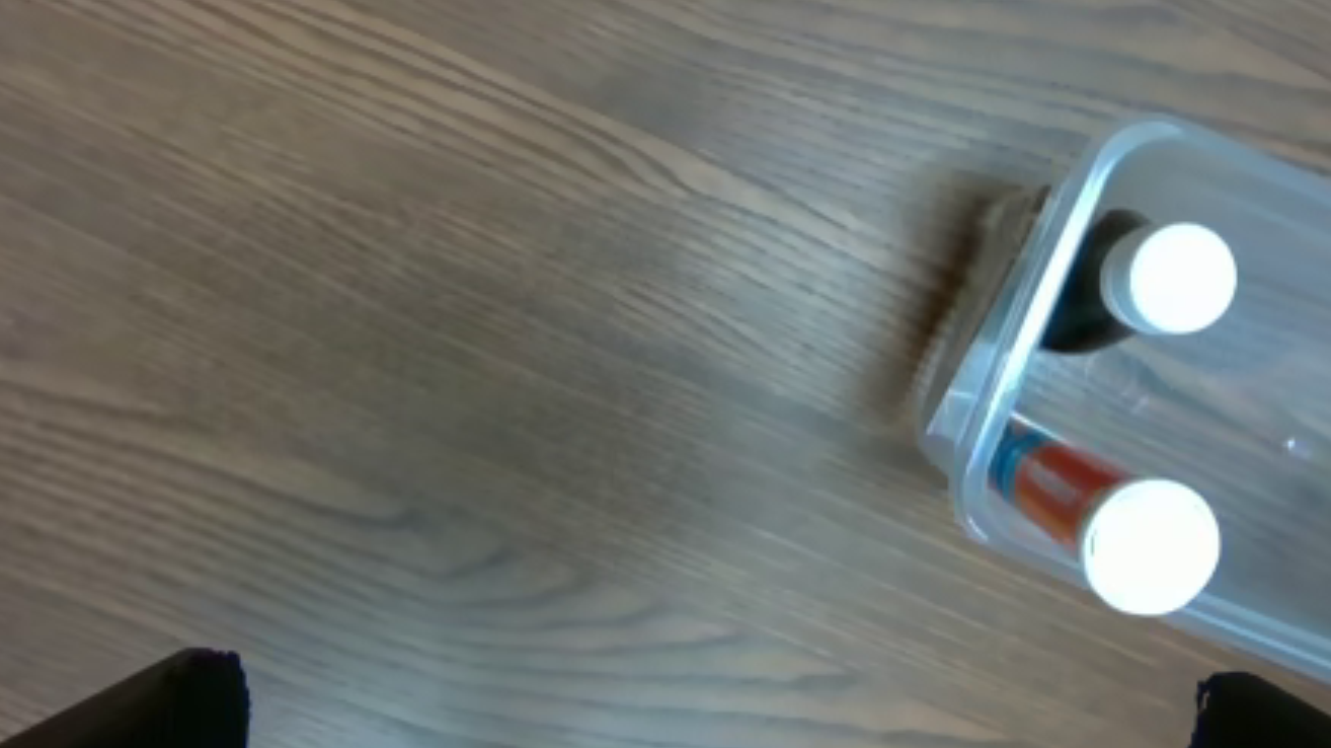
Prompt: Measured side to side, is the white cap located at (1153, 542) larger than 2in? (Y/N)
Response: N.

